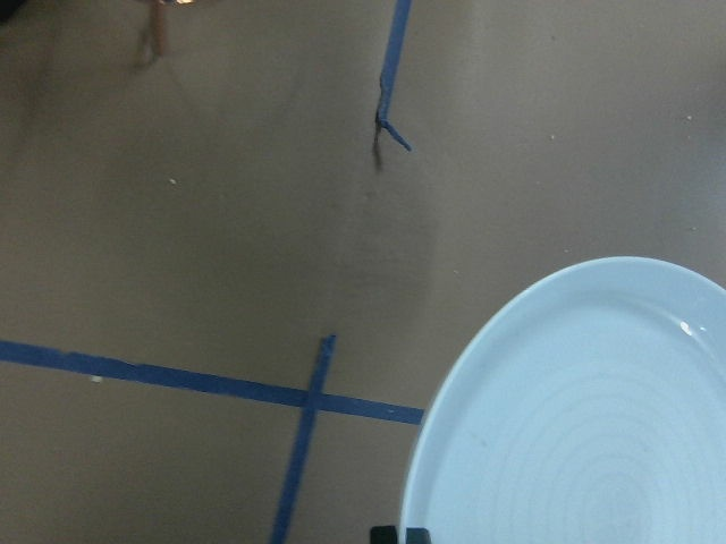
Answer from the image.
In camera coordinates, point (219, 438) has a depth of 28.8 cm.
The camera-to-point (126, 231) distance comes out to 27.7 cm.
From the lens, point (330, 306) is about 31.5 cm away.
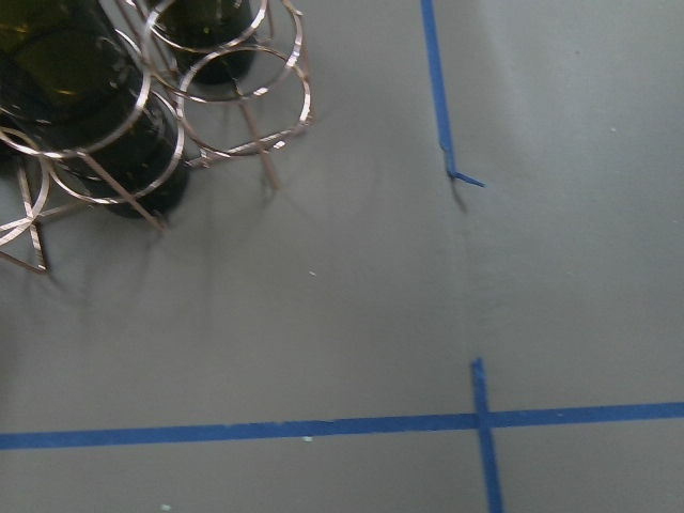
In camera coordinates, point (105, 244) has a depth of 35.8 cm.
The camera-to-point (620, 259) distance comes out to 35.7 cm.
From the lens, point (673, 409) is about 32.5 cm away.
